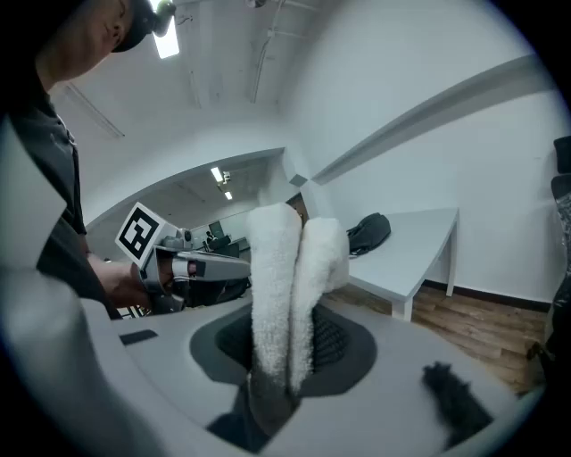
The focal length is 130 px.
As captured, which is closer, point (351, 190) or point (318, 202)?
point (351, 190)

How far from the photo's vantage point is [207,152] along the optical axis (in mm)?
1627

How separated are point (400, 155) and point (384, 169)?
0.637 ft

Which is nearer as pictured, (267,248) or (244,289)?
(267,248)

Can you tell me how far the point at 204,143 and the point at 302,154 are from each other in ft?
4.936

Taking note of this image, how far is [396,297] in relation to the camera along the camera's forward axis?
0.292 metres

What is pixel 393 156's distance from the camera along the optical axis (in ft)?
2.982

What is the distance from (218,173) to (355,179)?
3.630 m

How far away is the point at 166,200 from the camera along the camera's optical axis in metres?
4.283

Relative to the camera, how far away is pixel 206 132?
161.4 cm

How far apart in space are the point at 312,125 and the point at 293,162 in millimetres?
617

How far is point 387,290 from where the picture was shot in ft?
1.052

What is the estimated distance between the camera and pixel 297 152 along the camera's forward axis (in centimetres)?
198.2

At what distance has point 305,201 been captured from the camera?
2326mm

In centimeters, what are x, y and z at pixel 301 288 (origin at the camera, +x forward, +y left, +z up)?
(8.0, -0.9, -3.8)

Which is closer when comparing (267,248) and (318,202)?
(267,248)

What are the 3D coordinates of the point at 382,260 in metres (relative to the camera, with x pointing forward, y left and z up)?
(0.479, -0.390, -0.130)
